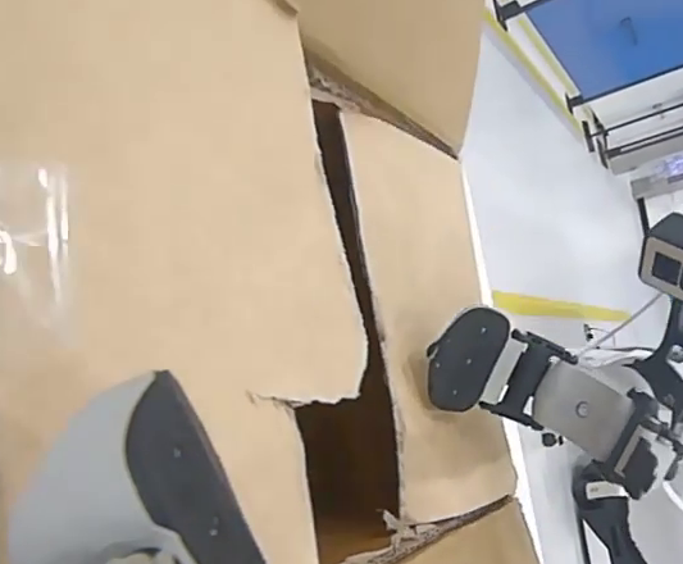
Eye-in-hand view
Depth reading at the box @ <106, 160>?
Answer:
Estimated at 0.7 ft.
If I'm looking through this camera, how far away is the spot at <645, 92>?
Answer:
I'd estimate 13.9 ft.
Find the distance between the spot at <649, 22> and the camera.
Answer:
11.1 ft or so.
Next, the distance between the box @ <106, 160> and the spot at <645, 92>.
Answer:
Estimated: 15.7 ft.
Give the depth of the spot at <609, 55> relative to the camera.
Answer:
The depth is 12.2 ft.
